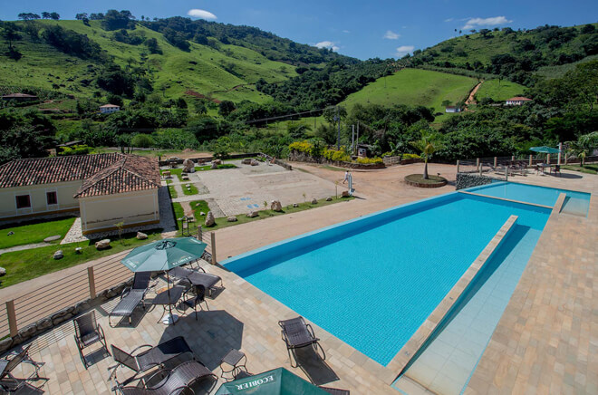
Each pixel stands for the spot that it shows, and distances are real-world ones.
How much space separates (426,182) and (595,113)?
30557 millimetres

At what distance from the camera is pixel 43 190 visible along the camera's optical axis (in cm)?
1842

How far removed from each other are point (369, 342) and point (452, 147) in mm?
27712

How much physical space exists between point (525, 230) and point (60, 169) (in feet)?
84.7

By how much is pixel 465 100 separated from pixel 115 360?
83948 mm

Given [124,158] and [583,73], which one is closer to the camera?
[124,158]

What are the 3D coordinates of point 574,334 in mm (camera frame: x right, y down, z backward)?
(6185, 3077, -7074)

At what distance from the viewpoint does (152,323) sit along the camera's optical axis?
7.73 metres

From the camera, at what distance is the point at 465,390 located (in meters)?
5.68

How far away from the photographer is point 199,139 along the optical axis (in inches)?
2244

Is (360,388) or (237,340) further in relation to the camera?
(237,340)

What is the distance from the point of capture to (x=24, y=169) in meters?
18.7

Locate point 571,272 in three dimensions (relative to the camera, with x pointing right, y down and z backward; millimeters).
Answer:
(8426, 2313, -9766)

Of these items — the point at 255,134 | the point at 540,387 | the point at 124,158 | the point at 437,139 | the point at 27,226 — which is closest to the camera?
the point at 540,387

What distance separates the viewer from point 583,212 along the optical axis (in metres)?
15.7

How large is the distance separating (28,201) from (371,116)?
173ft

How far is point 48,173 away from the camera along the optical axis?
18.9 m

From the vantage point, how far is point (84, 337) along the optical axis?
6789mm

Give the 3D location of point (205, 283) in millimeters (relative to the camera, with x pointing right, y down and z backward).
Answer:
(-2498, 2281, -8406)

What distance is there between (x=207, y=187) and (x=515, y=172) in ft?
77.4

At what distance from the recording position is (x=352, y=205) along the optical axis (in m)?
19.7

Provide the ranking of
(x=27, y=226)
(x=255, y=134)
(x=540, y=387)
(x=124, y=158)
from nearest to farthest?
(x=540, y=387) → (x=27, y=226) → (x=124, y=158) → (x=255, y=134)
